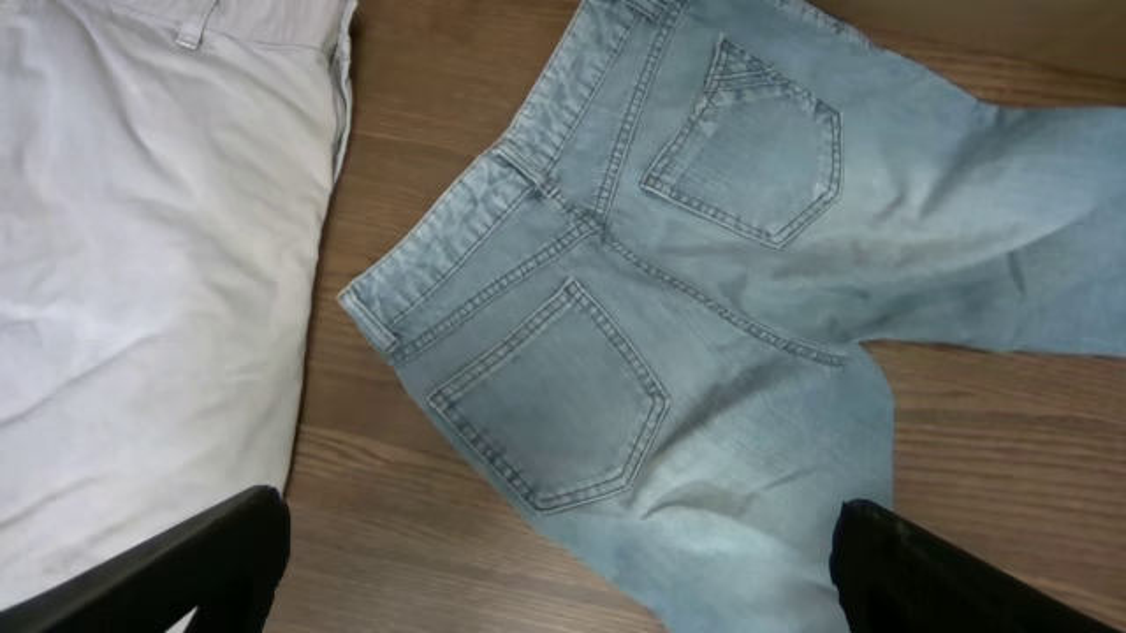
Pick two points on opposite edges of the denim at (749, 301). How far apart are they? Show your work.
Actual span ≈ 44.4 cm
Edges: (553, 537), (938, 77)
Span in the image = √((938 − 553)² + (537 − 77)²) = 600 px
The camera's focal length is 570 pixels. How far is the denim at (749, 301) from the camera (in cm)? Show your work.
Distance = focal length × actual span / span in the image = 570 × 44.4 / 600 = 42.2 cm
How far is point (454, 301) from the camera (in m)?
0.407
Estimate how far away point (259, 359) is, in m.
0.370
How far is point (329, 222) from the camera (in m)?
0.408
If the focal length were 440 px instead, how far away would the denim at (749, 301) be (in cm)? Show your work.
Distance = focal length × actual span / span in the image = 440 × 44.4 / 600 = 32.6 cm
